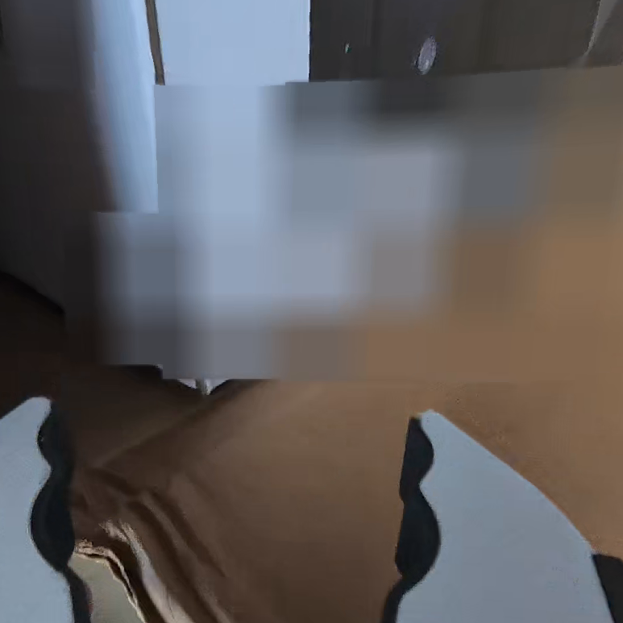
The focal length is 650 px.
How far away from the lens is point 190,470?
16.2 centimetres

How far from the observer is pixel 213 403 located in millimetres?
191

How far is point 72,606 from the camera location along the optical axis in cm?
6.9

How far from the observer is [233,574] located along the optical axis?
142 mm
